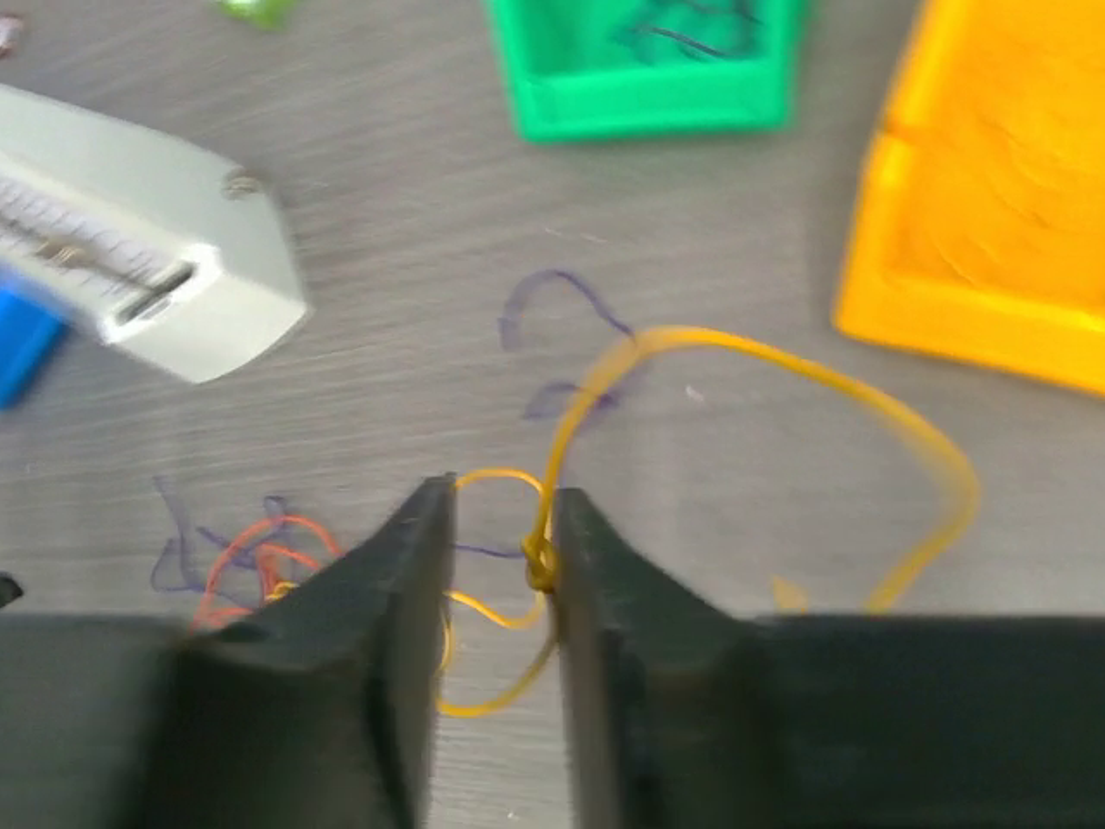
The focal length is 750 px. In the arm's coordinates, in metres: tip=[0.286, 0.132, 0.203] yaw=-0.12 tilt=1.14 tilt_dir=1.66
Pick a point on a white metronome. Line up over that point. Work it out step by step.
White metronome: at (61, 194)
Spot straight below the gripper: (693, 540)
Error right in the image ≈ -0.230 m
Error up in the image ≈ 0.142 m
Image right, in the arm's axes = (cos(yaw), sin(yaw)) = (cos(-0.12), sin(-0.12)) = (0.993, -0.120)
Image up, in the arm's axes = (-sin(yaw), cos(yaw)) = (0.120, 0.993)
Move = error right * image right + error up * image up = -0.230 * (0.993, -0.120) + 0.142 * (0.120, 0.993) = (-0.211, 0.169) m
Target = tip + move = (0.286, 0.132) + (-0.211, 0.169) = (0.075, 0.301) m
Length of the move = sqrt((-0.211)^2 + 0.169^2) = 0.270 m
Lined up before moving (within 0.02 m)? 0.270 >= 0.02, so no
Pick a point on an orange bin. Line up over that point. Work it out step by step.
Orange bin: at (1047, 251)
Spot straight below the gripper: (693, 540)
Error right in the image ≈ 0.139 m
Error up in the image ≈ 0.104 m
Image right, in the arm's axes = (cos(yaw), sin(yaw)) = (cos(-0.12), sin(-0.12)) = (0.993, -0.120)
Image up, in the arm's axes = (-sin(yaw), cos(yaw)) = (0.120, 0.993)
Move = error right * image right + error up * image up = 0.139 * (0.993, -0.120) + 0.104 * (0.120, 0.993) = (0.151, 0.087) m
Target = tip + move = (0.286, 0.132) + (0.151, 0.087) = (0.437, 0.219) m
Length of the move = sqrt(0.151^2 + 0.087^2) = 0.174 m
Lined up before moving (within 0.02 m)? 0.174 >= 0.02, so no
